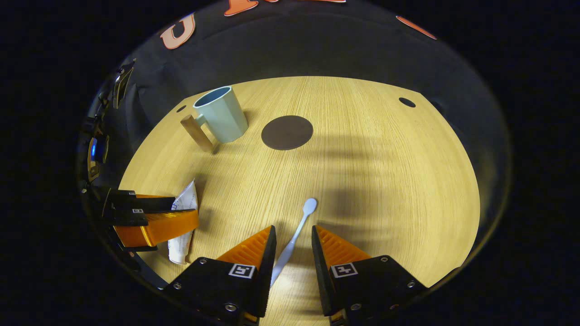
How far is the round dark coaster near column 287, row 132 from where the picture was taken in cm?
Answer:
~26.2 centimetres
Q: distance between the cup near column 221, row 115 and the toothbrush near column 294, row 237 in cm?
Answer:
~23.8 centimetres
distance camera pixel column 244, row 83
Report lengths in cm.
Answer:
~48.3 centimetres
What is the distance between the camera and the cup near column 221, row 115 in cm?
Answer:
~21.3 centimetres
Please compare the toothbrush near column 294, row 237 and pixel column 351, row 65 and say which is nearer to the camera.
Answer:
the toothbrush near column 294, row 237
